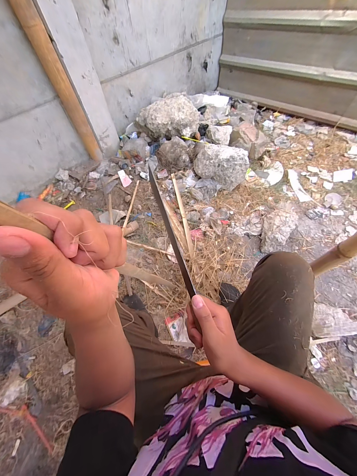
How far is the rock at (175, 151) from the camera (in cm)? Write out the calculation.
Endpoints: (176, 136), (176, 170)
Actual size ≈ 25.2 cm
Apparent size = 170 − 136 = 34 px
Focal length ≈ 170 px
Depth = focal length × actual size ÷ apparent size = 170 × 25.2 ÷ 34 = 126.0 cm
